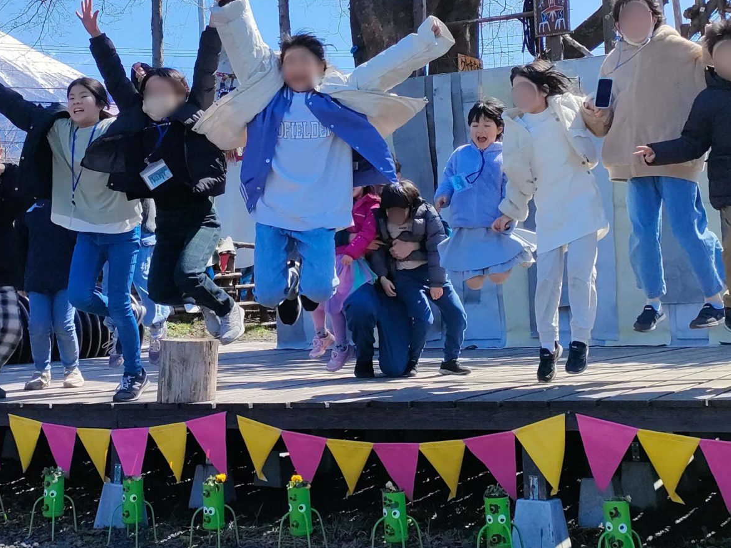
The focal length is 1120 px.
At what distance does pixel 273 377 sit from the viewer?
7.80 meters

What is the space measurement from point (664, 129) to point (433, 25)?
179 cm

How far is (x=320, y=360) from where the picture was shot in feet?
30.7

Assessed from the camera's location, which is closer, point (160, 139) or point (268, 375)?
point (160, 139)

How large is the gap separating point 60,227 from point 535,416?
3.07m

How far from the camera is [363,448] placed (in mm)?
5710

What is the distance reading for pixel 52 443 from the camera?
21.2ft

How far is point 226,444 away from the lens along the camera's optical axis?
21.0 feet

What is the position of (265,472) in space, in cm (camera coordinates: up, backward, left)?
(-113, -654, 58)

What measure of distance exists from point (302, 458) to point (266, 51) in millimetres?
2120

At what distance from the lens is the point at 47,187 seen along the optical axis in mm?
6623

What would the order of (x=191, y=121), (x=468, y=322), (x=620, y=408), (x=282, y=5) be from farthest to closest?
1. (x=282, y=5)
2. (x=468, y=322)
3. (x=191, y=121)
4. (x=620, y=408)

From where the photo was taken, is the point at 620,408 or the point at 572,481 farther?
the point at 572,481

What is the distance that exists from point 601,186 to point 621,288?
0.95 m

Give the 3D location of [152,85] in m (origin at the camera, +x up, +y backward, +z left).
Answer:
(1.06, -6.20, 1.20)

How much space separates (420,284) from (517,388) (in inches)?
58.7

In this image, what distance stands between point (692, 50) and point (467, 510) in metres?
2.95

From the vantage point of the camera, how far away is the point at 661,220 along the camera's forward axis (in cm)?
768

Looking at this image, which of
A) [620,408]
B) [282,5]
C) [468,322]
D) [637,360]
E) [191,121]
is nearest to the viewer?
[620,408]

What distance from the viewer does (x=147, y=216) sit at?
22.2 feet

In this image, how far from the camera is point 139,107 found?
6221 millimetres

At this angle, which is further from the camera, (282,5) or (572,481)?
(282,5)

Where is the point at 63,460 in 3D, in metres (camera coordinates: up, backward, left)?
(-1.06, -6.47, 1.73)
